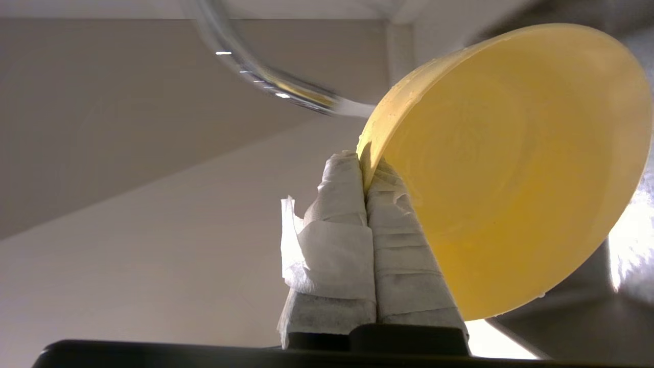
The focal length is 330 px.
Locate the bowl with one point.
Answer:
(511, 168)

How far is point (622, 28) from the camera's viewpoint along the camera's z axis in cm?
40.8

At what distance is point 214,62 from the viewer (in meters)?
0.572

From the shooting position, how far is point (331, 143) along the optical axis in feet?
2.042

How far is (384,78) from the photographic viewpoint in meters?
0.671

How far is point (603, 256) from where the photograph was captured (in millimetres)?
483
